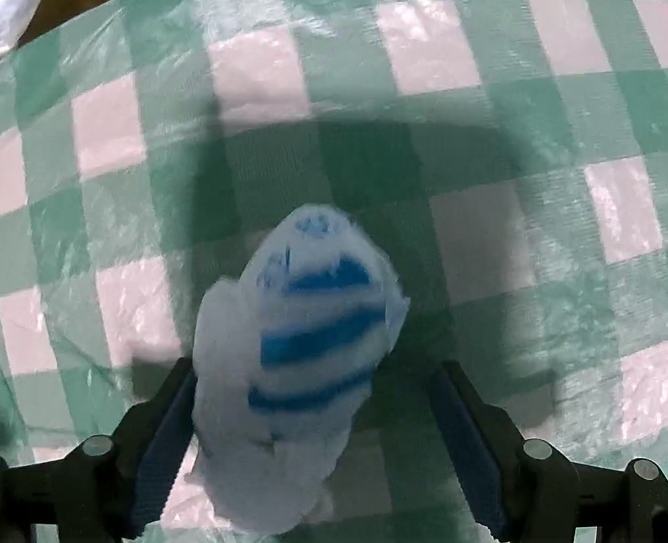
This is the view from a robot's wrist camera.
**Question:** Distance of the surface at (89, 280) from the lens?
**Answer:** 128 mm

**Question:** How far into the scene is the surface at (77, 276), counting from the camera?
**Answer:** 128 mm

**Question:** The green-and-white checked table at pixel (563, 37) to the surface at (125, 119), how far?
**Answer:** 165 mm

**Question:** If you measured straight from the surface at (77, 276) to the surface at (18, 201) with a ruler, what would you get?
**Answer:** 46 mm

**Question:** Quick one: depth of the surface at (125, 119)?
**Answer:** 125 mm

